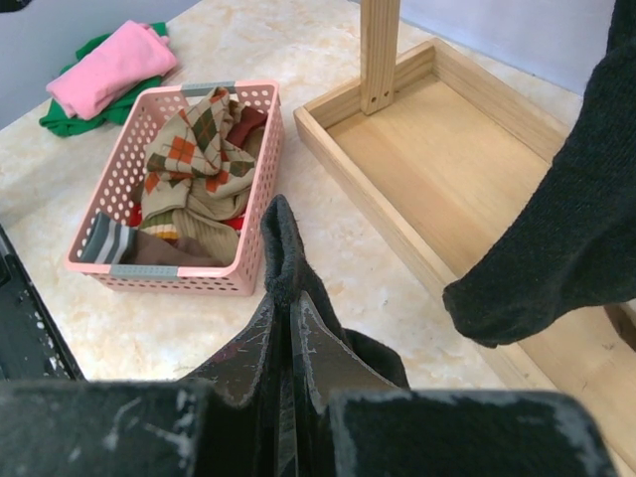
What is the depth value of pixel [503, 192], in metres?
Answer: 0.520 metres from the camera.
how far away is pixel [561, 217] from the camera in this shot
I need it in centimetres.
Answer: Pixel [561, 217] sits about 15.3 centimetres away.
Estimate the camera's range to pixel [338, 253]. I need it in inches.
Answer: Roughly 20.3 inches from the viewpoint.
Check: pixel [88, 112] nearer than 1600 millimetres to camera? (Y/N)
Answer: Y.
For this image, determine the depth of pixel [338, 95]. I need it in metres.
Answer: Pixel [338, 95] sits about 0.585 metres away.
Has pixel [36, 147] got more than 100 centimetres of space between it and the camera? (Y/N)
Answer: N.
